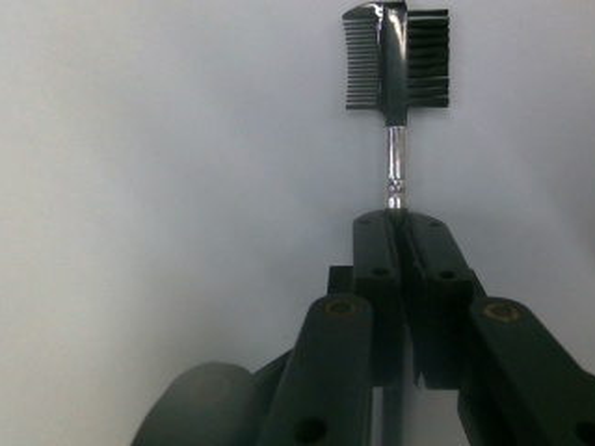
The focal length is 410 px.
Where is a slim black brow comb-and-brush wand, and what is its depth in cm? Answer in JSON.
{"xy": [396, 38], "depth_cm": 8.3}
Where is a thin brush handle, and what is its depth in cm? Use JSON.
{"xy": [396, 132], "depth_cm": 9.4}
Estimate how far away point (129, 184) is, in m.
0.109
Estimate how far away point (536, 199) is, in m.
0.103
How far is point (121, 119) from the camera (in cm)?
10.6
